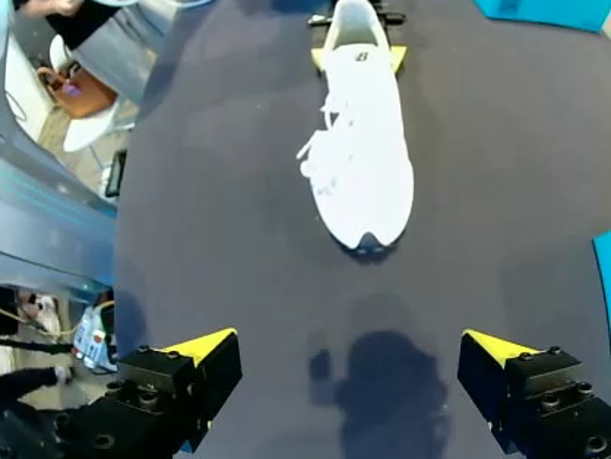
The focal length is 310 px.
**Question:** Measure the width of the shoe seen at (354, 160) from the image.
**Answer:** About 0.087 meters, judging by the image.

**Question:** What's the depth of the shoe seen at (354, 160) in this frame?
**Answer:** Its depth is about 0.276 meters.

